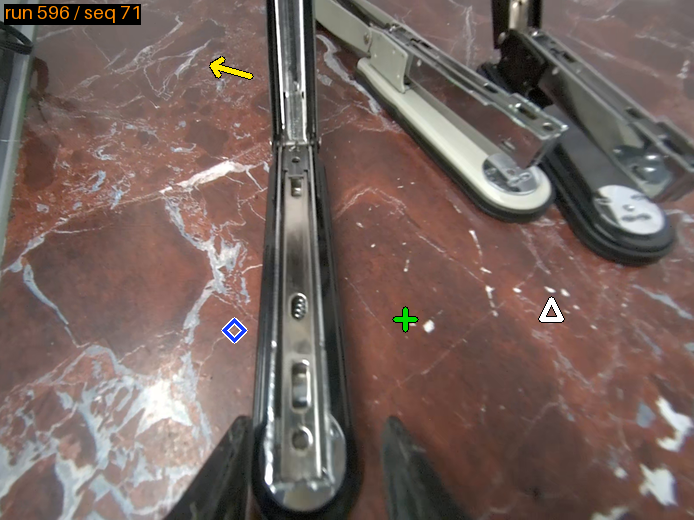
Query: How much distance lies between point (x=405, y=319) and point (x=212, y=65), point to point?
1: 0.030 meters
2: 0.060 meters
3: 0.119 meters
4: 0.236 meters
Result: 4
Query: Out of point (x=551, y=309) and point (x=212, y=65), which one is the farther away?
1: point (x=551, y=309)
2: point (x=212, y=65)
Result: 2
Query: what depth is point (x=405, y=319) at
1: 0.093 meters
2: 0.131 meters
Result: 2
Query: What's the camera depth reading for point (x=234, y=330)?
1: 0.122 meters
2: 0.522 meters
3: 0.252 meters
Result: 1
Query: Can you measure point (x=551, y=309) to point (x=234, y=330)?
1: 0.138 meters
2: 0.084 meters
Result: 1
